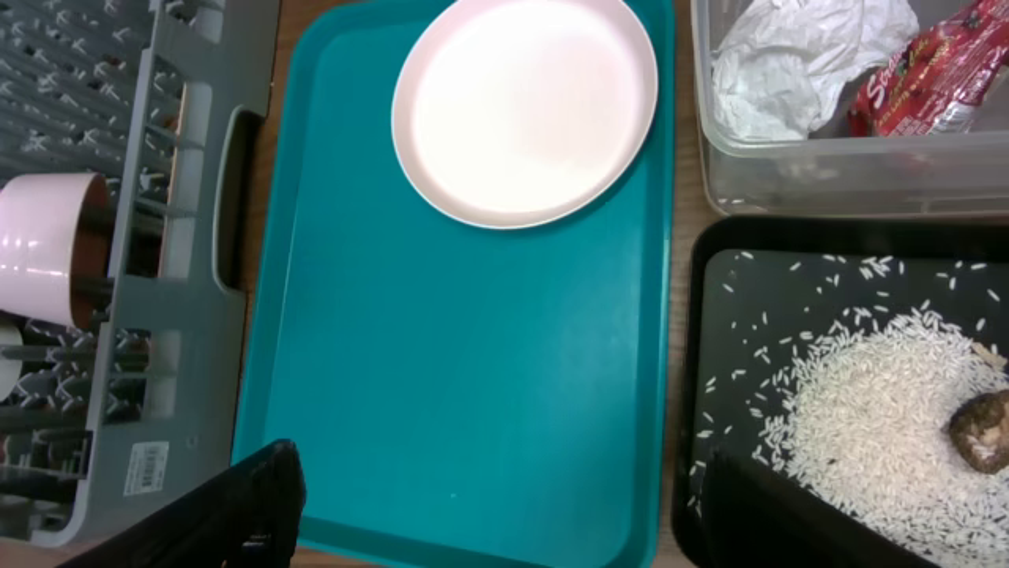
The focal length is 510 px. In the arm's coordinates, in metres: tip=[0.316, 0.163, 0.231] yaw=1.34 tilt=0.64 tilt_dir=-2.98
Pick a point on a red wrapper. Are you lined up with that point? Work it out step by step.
Red wrapper: pixel (923, 93)
Where the gripper would land if it went straight down: (606, 395)
Gap right in the picture ≈ 0.178 m
Gap up in the picture ≈ 0.167 m
Picture right, in the arm's axes = (cos(yaw), sin(yaw)) = (cos(1.34), sin(1.34)) = (0.229, 0.973)
Picture up, in the arm's axes = (-sin(yaw), cos(yaw)) = (-0.973, 0.229)
Move = gap right * picture right + gap up * picture up = 0.178 * (0.229, 0.973) + 0.167 * (-0.973, 0.229) = (-0.122, 0.211) m
New position = tip + move = (0.316, 0.163) + (-0.122, 0.211) = (0.194, 0.374) m
Distance to move = sqrt((-0.122)^2 + 0.211^2) = 0.244 m
Lined up (within 0.02 m)? 0.244 >= 0.02, so no
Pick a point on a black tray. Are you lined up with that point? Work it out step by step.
Black tray: pixel (916, 242)
Where the gripper would land if it went straight down: (606, 395)
Gap right in the picture ≈ 0.170 m
Gap up in the picture ≈ 0.086 m
Picture right, in the arm's axes = (cos(yaw), sin(yaw)) = (cos(1.34), sin(1.34)) = (0.229, 0.973)
Picture up, in the arm's axes = (-sin(yaw), cos(yaw)) = (-0.973, 0.229)
Move = gap right * picture right + gap up * picture up = 0.170 * (0.229, 0.973) + 0.086 * (-0.973, 0.229) = (-0.045, 0.185) m
New position = tip + move = (0.316, 0.163) + (-0.045, 0.185) = (0.271, 0.348) m
Distance to move = sqrt((-0.045)^2 + 0.185^2) = 0.190 m
Lined up (within 0.02 m)? 0.190 >= 0.02, so no
